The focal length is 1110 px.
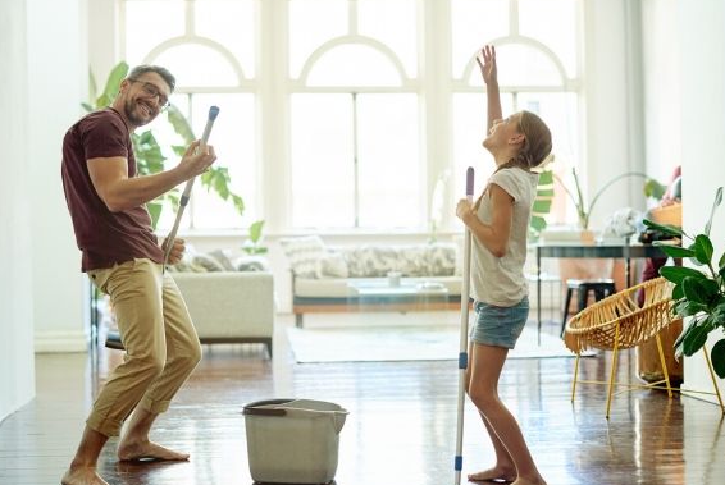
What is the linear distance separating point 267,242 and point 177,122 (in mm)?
3388

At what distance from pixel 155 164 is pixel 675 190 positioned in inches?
165

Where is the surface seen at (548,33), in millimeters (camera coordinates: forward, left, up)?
(12623, -2107, 2363)

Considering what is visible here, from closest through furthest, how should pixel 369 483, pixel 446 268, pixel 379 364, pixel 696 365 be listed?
pixel 369 483
pixel 696 365
pixel 379 364
pixel 446 268

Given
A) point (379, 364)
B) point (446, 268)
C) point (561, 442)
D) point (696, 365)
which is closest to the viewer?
point (561, 442)

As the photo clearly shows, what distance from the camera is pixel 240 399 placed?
575cm

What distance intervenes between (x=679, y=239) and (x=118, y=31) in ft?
22.9

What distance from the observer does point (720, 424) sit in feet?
16.4

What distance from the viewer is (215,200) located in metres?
12.4

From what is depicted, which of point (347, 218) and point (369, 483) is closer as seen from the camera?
point (369, 483)

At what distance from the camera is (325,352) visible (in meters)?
7.94

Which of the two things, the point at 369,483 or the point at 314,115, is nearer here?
the point at 369,483

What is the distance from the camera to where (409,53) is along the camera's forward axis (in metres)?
12.5

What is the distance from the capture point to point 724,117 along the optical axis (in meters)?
5.37

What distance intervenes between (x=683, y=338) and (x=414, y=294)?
4.80 meters

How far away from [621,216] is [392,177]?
512 cm

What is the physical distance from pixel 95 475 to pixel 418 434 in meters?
1.57

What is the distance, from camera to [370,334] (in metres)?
9.04

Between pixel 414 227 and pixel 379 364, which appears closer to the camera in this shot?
pixel 379 364

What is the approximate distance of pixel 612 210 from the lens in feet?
40.6

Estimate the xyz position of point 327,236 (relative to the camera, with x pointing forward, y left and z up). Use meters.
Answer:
(12.26, 0.39, 0.07)

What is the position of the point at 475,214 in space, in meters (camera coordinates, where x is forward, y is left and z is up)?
(3.56, -0.36, 0.09)

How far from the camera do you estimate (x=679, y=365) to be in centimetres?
607
